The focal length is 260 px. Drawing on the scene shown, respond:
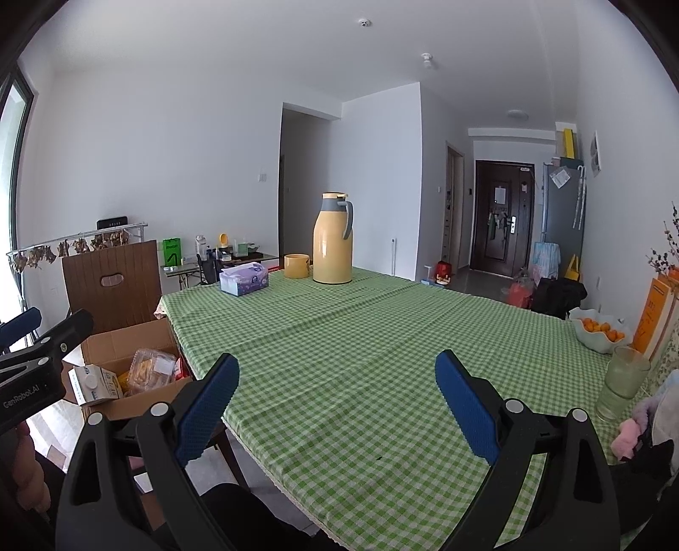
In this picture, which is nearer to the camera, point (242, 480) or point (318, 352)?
point (318, 352)

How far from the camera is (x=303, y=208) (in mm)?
4439

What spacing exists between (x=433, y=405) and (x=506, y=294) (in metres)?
3.75

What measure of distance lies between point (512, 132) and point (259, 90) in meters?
4.14

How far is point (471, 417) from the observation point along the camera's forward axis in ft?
0.26

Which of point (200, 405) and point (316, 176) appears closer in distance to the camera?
point (200, 405)

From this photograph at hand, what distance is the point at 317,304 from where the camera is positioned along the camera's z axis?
71.3cm

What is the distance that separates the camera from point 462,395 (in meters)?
0.09

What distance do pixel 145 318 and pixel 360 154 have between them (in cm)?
344.4

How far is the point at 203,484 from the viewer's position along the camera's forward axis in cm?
69.8

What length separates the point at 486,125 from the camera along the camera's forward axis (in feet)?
11.47

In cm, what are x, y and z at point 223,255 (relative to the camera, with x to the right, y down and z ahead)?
(-114.6, -25.3, 246.0)

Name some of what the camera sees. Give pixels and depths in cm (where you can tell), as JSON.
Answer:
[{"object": "glass", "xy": [624, 377]}, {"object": "yellow mug", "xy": [296, 266], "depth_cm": 96.0}, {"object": "open cardboard box", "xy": [127, 339], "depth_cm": 50.7}, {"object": "yellow thermos jug", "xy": [333, 240], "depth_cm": 87.1}, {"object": "small white carton", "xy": [93, 384]}, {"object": "tissue box", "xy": [244, 278], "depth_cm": 76.2}]

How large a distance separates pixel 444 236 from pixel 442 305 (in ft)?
11.02

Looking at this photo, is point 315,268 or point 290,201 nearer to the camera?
point 315,268

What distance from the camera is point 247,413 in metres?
0.30

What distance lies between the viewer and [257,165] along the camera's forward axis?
2.83 metres

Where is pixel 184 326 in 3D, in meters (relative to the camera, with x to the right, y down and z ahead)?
(-0.357, 0.109, 0.528)
